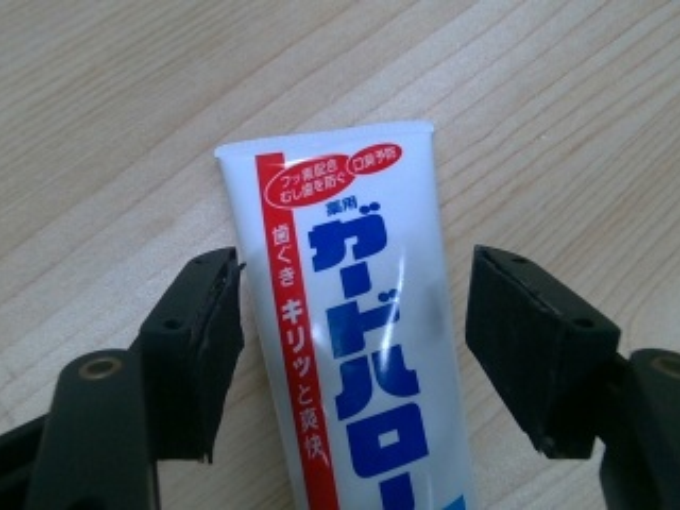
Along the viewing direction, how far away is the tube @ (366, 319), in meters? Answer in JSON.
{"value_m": 0.110}

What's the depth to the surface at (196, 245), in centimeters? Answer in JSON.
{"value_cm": 13.1}

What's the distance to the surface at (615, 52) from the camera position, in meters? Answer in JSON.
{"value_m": 0.148}

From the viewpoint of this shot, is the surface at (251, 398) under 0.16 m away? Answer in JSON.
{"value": true}

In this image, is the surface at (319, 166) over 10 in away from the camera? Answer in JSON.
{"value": false}

